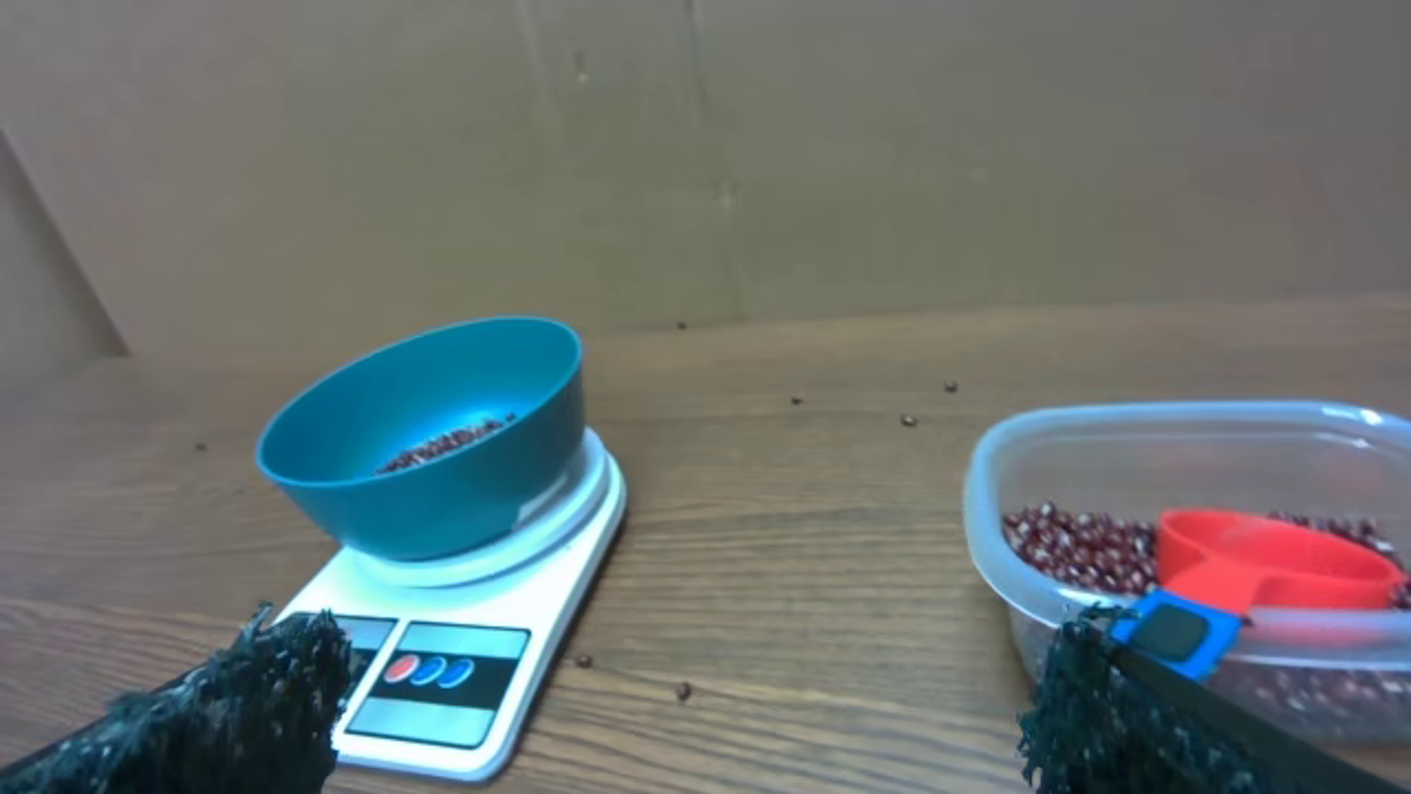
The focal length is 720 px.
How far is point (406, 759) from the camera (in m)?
0.28
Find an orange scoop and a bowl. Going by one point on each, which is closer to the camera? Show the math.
Orange scoop: pixel (1242, 561), depth ≈ 22.2 cm
Bowl: pixel (477, 371), depth ≈ 44.9 cm
Compare the depths: 22.2 < 44.9
Answer: orange scoop
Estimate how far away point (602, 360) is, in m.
0.62
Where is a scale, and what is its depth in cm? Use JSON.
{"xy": [457, 620], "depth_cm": 33.4}
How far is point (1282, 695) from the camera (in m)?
0.21
